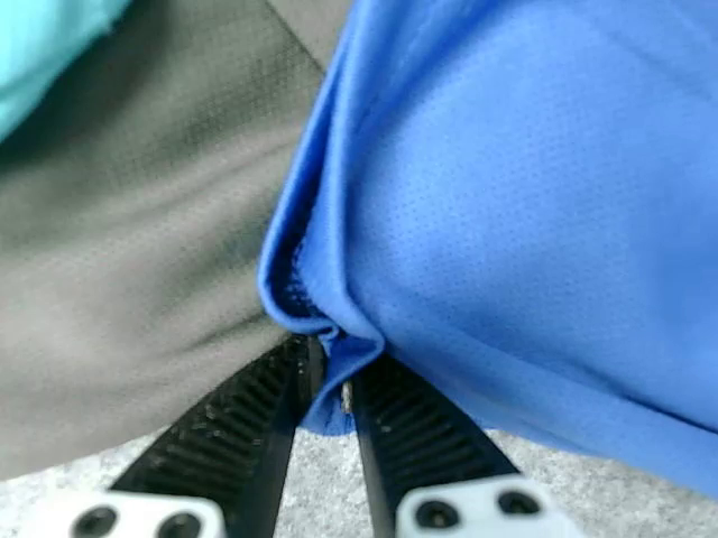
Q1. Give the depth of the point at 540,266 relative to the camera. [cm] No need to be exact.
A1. 11 centimeters

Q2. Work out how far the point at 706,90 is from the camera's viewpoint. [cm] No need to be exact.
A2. 10 centimeters

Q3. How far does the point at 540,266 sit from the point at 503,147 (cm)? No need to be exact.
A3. 3 centimeters

